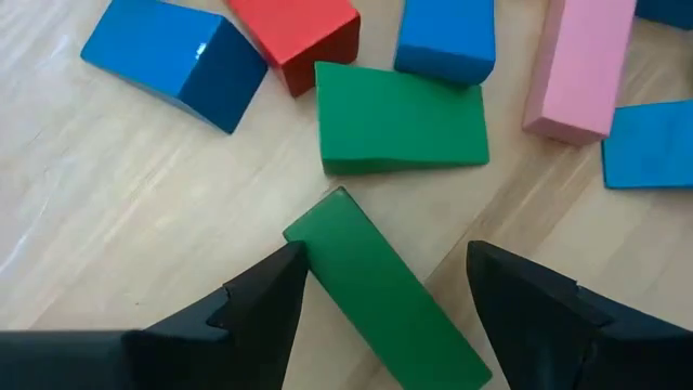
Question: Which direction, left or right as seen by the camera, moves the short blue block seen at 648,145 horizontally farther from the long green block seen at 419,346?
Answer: right

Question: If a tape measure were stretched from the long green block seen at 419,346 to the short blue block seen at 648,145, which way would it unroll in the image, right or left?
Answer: right

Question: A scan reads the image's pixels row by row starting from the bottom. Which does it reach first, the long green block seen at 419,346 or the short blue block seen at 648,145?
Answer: the long green block

